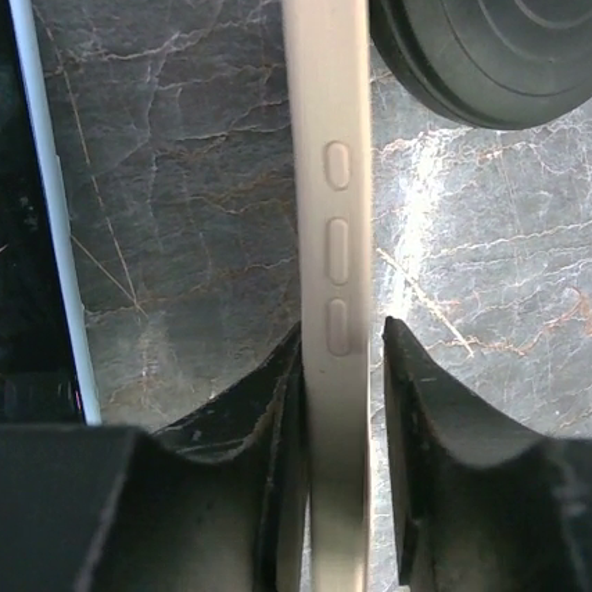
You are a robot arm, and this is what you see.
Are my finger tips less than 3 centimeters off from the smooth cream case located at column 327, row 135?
No.
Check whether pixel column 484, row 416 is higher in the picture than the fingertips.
No.
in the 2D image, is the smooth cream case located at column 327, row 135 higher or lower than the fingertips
Higher.
